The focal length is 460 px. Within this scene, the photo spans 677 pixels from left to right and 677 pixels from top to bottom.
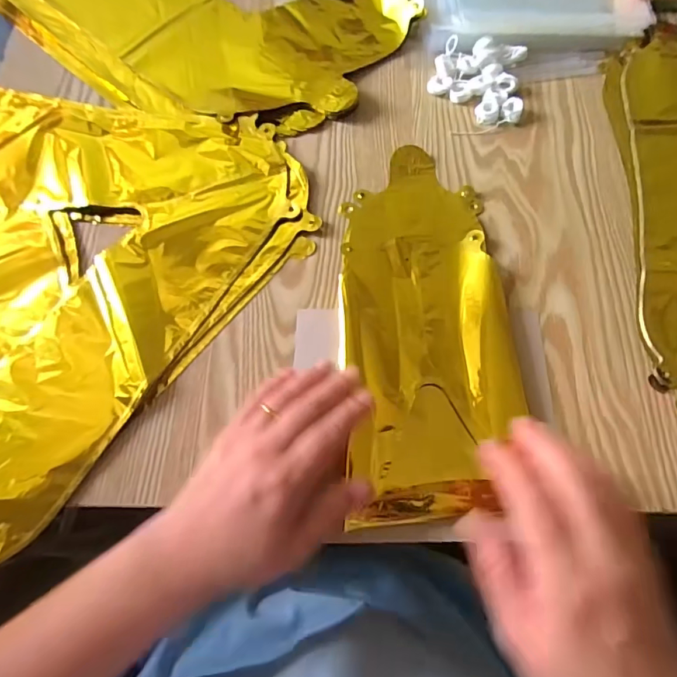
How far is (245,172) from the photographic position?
405 millimetres

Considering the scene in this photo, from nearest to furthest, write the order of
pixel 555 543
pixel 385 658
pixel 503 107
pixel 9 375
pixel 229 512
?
pixel 555 543 → pixel 229 512 → pixel 385 658 → pixel 9 375 → pixel 503 107

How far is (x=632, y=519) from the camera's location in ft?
0.755

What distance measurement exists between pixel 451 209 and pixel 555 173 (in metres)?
0.109

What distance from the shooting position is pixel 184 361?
36.0cm

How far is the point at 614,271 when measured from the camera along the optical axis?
362 mm

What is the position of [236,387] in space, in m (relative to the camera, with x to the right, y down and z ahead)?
(-0.074, 0.034, 0.352)

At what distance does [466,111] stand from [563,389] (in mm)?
278

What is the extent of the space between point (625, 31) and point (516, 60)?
130 millimetres

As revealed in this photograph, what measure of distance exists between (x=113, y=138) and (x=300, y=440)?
0.335 m

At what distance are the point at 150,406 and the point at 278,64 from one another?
34.2 centimetres

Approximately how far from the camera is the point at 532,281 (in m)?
0.363

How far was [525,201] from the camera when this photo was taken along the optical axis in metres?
0.387

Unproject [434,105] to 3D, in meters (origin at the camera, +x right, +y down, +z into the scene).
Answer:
(0.095, -0.231, 0.424)

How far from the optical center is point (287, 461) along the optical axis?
27.4 centimetres

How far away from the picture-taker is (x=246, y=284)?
1.236 feet

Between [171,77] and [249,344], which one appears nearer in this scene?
[249,344]

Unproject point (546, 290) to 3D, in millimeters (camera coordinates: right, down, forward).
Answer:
(172, -41, 361)

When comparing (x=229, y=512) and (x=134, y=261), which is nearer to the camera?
(x=229, y=512)

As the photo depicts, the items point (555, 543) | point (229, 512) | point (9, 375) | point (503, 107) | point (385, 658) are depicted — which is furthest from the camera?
point (503, 107)

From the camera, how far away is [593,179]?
0.390m

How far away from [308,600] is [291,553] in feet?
0.398

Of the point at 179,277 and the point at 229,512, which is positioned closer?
the point at 229,512
